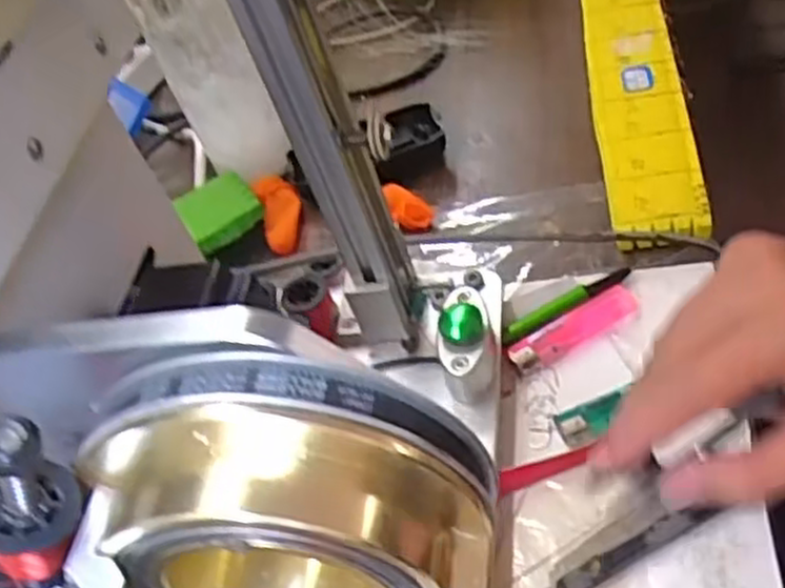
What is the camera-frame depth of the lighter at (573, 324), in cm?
46.5
